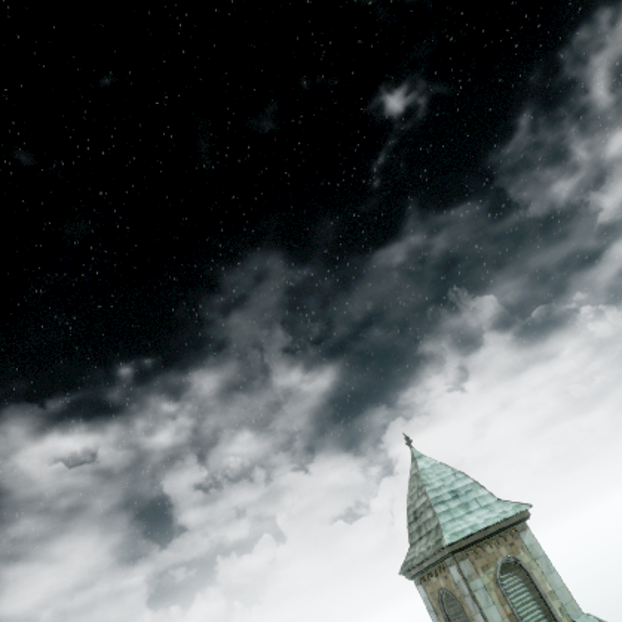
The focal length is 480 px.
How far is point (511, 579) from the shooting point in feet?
73.1

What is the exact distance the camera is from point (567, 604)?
22.0m

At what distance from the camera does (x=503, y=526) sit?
23.7 m

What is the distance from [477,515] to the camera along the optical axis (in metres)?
24.1

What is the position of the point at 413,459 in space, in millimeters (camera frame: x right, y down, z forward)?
(6162, 9674, 27886)

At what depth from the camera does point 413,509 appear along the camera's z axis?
26.5m

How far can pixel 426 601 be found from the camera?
24970mm

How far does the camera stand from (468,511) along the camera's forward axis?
24467mm

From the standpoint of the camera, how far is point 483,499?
25202 millimetres

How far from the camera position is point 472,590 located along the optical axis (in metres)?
21.5

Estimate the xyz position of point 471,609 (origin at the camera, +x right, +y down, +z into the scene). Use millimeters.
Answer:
(7492, 14486, 21621)
